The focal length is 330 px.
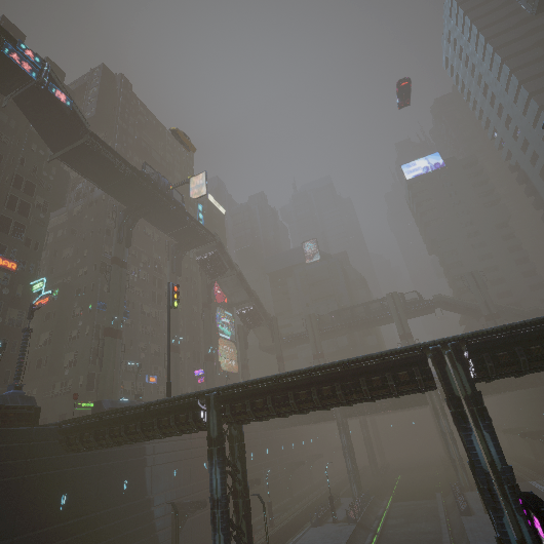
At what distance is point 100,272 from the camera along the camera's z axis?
44.3 meters

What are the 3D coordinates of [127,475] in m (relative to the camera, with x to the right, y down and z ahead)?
(-12.38, 17.39, 28.43)

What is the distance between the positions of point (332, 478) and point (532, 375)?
1751 inches

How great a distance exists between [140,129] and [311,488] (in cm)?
7862

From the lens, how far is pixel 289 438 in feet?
206

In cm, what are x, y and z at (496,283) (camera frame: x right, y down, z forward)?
(4739, 239, 7048)

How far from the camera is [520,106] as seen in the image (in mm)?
53079

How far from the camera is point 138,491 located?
29.0 m

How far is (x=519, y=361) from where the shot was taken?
15.2m

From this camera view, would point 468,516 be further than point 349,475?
No

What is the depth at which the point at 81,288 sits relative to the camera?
144ft

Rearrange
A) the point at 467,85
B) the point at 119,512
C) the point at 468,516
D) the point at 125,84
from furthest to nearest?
the point at 467,85 → the point at 125,84 → the point at 468,516 → the point at 119,512

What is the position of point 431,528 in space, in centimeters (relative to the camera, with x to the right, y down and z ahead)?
(1607, 2582, 3424)

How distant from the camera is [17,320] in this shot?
34.3 m

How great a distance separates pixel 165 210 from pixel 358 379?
3578cm

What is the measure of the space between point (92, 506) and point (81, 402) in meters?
15.8

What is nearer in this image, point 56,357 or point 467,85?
point 56,357

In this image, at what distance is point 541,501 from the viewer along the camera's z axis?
11224 mm

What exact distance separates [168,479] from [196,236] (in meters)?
31.9

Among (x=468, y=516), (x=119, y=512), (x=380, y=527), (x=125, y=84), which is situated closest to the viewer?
(x=119, y=512)

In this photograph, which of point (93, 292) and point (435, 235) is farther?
point (435, 235)

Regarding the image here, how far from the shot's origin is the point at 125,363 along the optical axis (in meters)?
47.1

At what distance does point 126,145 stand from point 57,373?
39576mm
